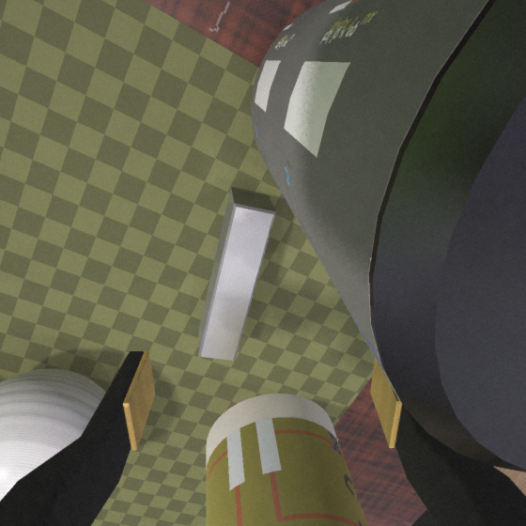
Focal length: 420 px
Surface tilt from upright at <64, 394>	0°
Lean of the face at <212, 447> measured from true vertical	1°
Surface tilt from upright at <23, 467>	53°
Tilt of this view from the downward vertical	27°
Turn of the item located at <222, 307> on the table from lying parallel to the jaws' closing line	75°
